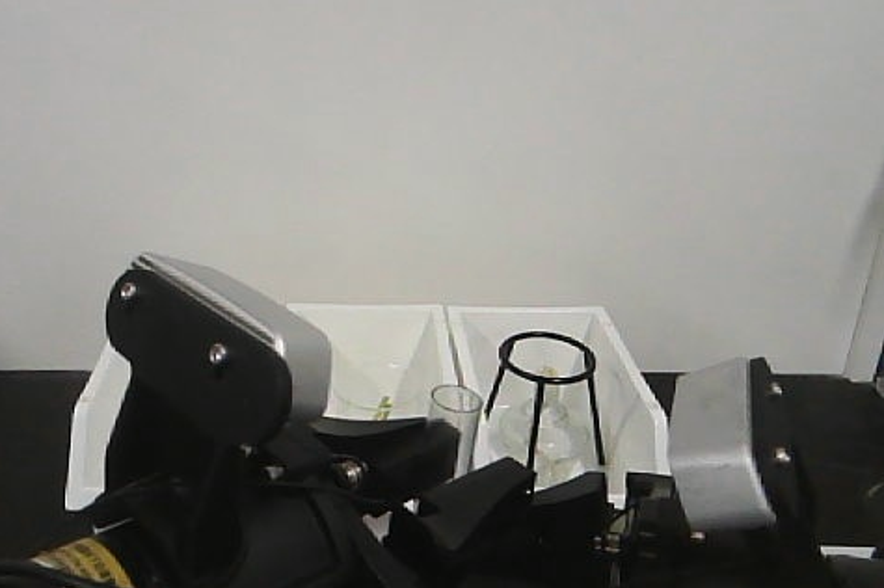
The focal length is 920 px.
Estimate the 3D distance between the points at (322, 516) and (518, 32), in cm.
68.3
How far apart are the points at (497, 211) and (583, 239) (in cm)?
9.4
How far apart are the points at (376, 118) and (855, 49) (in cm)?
45.0
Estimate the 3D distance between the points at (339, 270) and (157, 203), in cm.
19.7
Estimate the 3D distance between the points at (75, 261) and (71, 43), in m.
0.222
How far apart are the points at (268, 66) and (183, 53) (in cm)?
8.1
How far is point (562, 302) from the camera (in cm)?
95.7
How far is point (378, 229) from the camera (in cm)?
93.0
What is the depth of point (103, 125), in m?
0.883
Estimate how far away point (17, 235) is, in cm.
93.8
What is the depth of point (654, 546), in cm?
29.9
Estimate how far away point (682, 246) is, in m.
0.939
